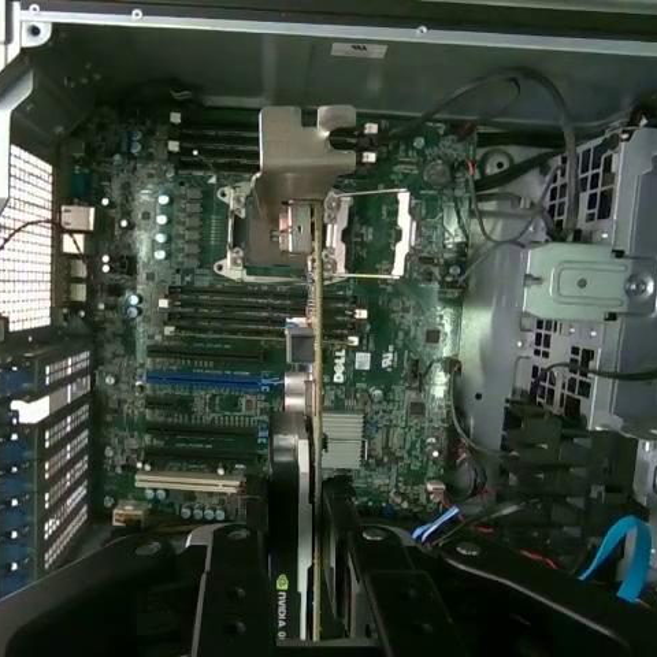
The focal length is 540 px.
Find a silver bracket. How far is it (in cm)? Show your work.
Pixel: (574, 281)
Edge pixels: (590, 321), (594, 244)
Size in the image = sqrt((594 - 590)^2 + (321 - 244)^2) = 77 px
True size ≈ 4.8 cm
Distance = focal length * true size / size in the image = 540 * 4.8 / 77 = 33.7 cm
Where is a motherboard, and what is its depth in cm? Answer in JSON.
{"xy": [196, 297], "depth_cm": 41.6}
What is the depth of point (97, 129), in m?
0.41
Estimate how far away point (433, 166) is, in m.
0.40
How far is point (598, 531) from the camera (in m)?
0.34
